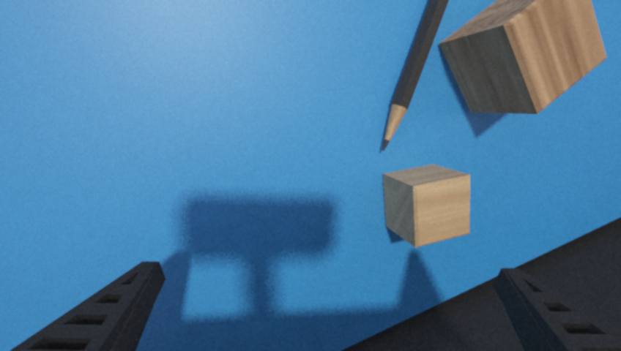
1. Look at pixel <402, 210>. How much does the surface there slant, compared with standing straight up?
about 0°
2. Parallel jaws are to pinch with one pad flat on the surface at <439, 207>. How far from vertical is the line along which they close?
about 0°
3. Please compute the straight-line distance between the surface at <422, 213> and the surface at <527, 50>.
about 7.2 centimetres
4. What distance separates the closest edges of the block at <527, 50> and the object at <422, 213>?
about 3.2 centimetres
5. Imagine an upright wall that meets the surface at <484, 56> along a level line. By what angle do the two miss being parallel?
about 0°
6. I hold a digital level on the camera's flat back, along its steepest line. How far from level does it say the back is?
about 20°
